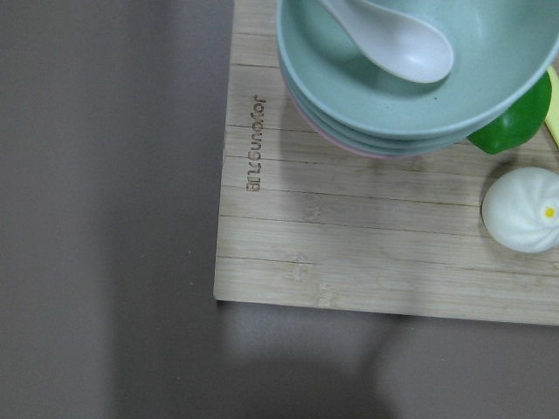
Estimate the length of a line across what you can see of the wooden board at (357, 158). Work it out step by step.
Real span ≈ 21.6 cm
Endpoints: (224, 149), (510, 170)
Span in the image = sqrt((510 - 224)^2 + (170 - 149)^2) = 287 px
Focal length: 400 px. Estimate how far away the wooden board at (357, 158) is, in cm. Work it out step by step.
Distance from the camera = focal length * real span / span in the image = 400 * 21.6 / 287 = 30.1 cm
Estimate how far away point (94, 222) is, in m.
0.316
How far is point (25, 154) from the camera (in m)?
0.315
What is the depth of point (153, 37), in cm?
31.1
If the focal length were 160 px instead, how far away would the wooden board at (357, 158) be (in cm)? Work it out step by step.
Distance from the camera = focal length * real span / span in the image = 160 * 21.6 / 287 = 12.0 cm
